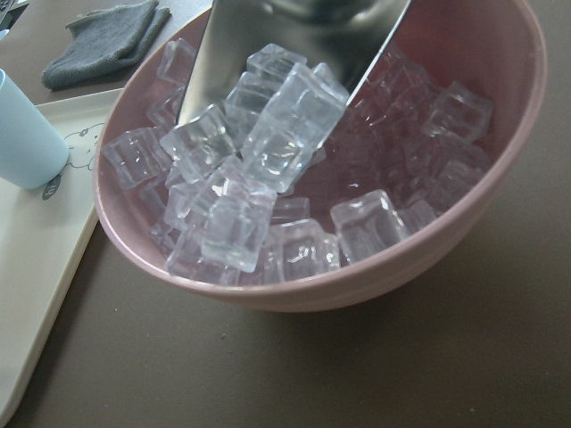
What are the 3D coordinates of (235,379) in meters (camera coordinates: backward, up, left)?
(-0.219, -0.086, 0.026)

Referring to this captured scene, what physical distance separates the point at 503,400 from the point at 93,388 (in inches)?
8.61

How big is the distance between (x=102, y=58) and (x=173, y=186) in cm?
30.9

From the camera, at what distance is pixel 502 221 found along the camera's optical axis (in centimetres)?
21.6

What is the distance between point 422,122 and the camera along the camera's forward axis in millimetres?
210

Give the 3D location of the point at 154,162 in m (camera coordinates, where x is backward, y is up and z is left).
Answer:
(-0.209, 0.027, 0.066)

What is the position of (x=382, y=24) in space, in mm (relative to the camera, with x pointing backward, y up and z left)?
(-169, 78, -39)

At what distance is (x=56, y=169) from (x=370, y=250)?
330 millimetres

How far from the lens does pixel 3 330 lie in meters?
0.29

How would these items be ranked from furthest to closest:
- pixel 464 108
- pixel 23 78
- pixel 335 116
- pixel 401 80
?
1. pixel 23 78
2. pixel 401 80
3. pixel 464 108
4. pixel 335 116

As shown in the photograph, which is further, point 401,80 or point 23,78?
point 23,78

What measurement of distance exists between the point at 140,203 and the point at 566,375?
0.20 meters

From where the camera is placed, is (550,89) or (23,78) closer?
(550,89)

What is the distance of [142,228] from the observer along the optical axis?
192 mm

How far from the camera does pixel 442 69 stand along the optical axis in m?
0.22

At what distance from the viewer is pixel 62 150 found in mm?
372

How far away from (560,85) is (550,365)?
16.8cm

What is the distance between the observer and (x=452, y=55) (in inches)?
8.43

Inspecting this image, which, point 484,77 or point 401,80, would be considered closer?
point 484,77

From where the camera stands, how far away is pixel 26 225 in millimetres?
349

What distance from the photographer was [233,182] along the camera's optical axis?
0.566 feet

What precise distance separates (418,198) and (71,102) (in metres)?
0.38

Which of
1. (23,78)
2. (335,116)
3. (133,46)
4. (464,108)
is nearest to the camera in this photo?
(335,116)
